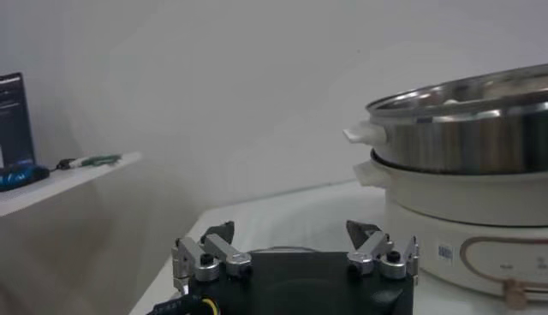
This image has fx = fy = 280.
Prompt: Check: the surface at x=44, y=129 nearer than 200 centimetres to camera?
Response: yes

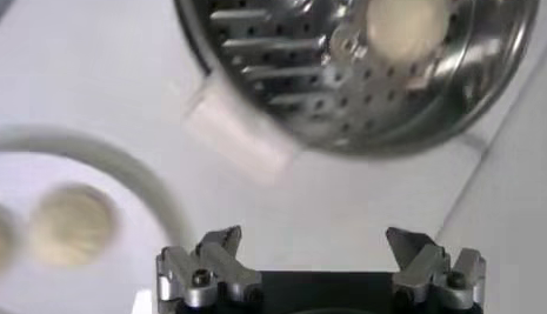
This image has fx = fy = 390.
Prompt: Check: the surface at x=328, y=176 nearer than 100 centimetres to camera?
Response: yes

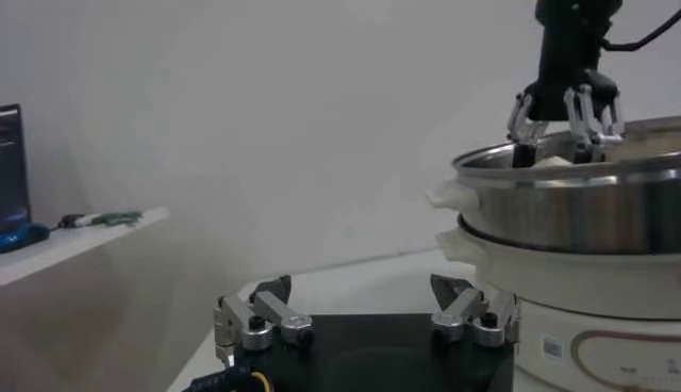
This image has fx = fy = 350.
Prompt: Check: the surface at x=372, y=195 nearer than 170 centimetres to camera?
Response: yes

